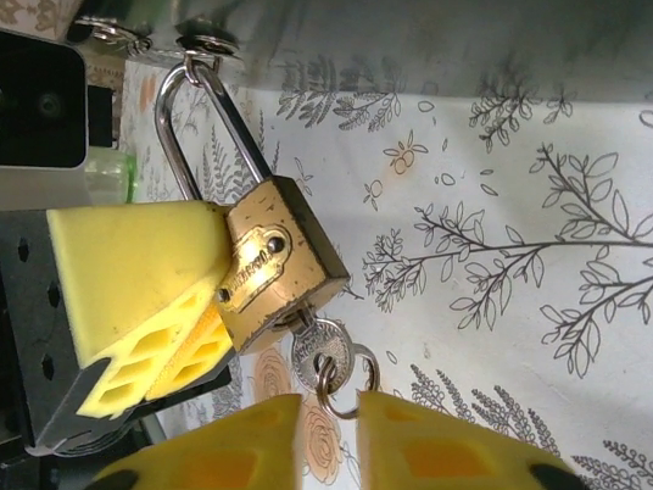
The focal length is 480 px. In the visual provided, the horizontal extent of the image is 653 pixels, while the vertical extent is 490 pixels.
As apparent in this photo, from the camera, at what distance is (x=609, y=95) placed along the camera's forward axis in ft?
0.286

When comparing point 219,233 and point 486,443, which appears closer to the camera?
point 486,443

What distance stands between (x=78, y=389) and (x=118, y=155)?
451 mm

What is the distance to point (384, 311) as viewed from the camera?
5.82 inches

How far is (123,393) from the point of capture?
0.388 ft

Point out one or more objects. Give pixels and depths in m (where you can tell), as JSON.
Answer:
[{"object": "small split ring", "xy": [367, 371]}, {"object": "padlock", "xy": [277, 265], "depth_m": 0.092}, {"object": "key", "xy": [319, 354]}]

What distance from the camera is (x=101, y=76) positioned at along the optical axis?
2.180 ft

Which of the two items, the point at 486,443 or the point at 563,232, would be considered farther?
the point at 563,232

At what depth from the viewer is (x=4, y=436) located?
0.130 metres

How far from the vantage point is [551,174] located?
10.1 centimetres

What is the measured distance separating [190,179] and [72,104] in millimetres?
75

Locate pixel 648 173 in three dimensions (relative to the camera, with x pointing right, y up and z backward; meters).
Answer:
(0.058, 0.013, -0.085)

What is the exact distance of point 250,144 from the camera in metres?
0.104

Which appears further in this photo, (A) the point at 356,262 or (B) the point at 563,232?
(A) the point at 356,262

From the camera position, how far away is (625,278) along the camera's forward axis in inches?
3.48

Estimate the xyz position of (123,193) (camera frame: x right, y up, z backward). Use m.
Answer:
(-0.212, 0.054, -0.494)

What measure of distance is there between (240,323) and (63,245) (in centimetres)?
4.1

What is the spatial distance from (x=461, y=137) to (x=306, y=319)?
0.064 meters
